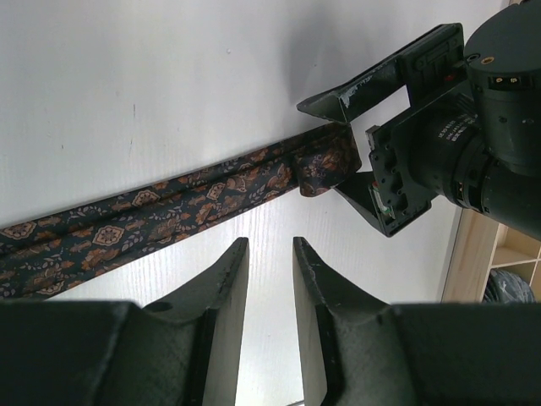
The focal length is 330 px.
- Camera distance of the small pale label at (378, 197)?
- Approximately 0.243 metres.
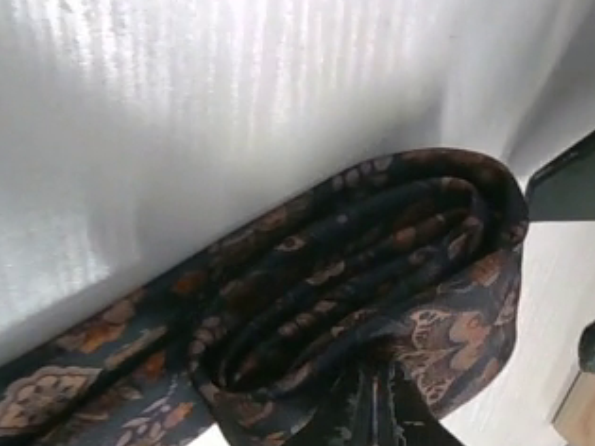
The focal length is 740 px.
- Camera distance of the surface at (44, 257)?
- Approximately 0.121 metres.
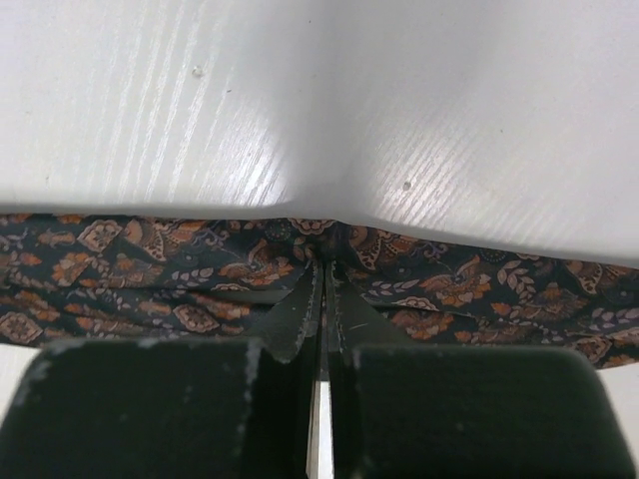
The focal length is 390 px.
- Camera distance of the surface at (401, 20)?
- Approximately 0.129 metres.
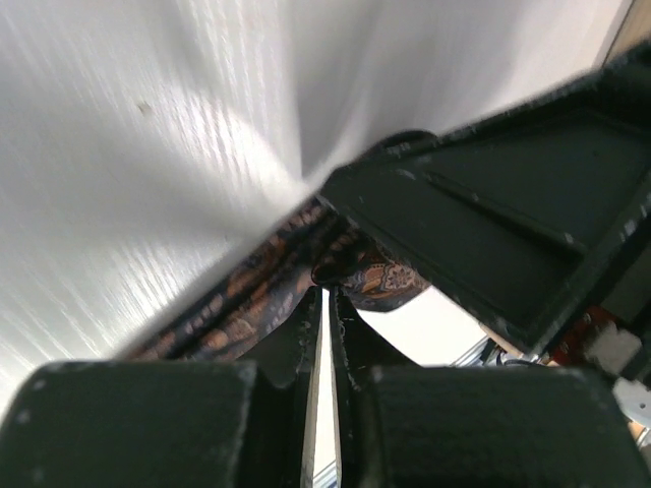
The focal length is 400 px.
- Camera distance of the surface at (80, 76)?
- Approximately 0.079 metres.
